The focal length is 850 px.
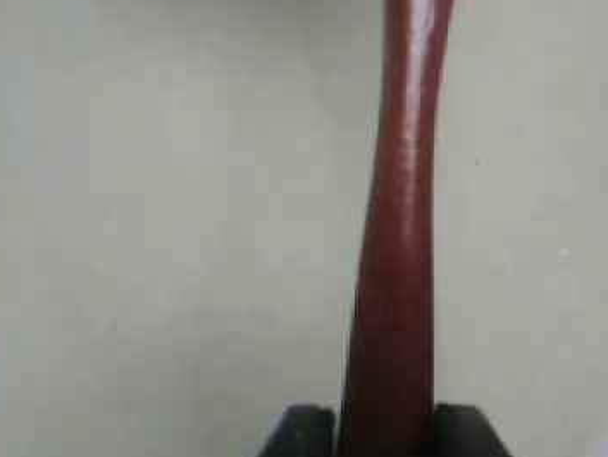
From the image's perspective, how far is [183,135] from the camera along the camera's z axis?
0.227 metres

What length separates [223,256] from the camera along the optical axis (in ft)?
0.835

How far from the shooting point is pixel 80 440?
253 mm

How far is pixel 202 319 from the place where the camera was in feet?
0.855

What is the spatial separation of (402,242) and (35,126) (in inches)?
4.90

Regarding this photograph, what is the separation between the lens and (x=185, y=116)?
0.225 meters

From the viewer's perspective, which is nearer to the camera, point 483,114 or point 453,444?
point 453,444

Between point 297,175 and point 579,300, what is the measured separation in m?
0.217

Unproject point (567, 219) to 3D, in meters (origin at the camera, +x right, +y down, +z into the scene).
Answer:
(0.118, -0.004, 0.372)

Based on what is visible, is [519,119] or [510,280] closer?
[519,119]

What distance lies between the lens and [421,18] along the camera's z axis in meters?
0.104

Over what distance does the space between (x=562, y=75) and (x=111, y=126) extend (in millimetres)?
183

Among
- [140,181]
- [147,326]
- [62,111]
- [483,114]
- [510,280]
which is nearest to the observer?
[62,111]

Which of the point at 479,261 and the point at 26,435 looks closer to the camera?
the point at 26,435

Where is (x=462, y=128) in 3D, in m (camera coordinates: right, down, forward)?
(0.056, -0.035, 0.297)

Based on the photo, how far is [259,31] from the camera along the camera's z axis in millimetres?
227

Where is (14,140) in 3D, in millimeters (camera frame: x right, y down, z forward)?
(-65, -20, 201)

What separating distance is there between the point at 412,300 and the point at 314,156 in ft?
0.516

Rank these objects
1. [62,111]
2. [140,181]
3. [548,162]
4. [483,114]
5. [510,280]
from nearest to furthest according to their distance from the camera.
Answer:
[62,111] → [140,181] → [483,114] → [548,162] → [510,280]

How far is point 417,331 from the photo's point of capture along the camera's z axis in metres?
0.105

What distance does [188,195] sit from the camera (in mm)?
237

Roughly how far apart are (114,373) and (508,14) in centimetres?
17.2
